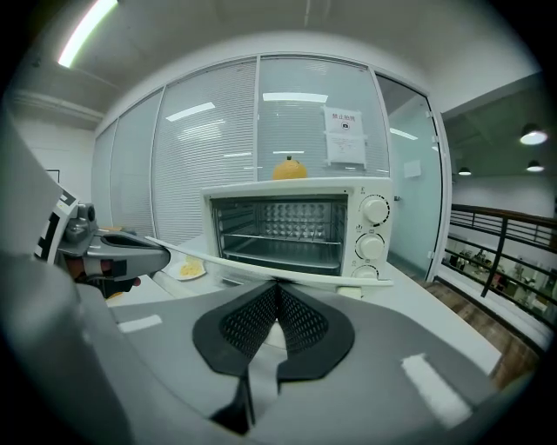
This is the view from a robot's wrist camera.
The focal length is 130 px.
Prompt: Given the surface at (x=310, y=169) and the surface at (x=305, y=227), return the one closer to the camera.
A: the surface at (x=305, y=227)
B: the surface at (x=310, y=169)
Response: A

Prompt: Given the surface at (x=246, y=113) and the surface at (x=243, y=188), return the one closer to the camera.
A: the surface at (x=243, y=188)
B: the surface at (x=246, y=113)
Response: A

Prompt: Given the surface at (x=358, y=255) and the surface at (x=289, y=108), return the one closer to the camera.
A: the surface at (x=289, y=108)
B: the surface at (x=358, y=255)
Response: B

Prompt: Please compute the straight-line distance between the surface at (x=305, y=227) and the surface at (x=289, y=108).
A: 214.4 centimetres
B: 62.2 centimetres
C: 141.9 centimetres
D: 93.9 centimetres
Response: D

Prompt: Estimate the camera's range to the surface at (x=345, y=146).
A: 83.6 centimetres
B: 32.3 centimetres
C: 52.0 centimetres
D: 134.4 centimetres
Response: A

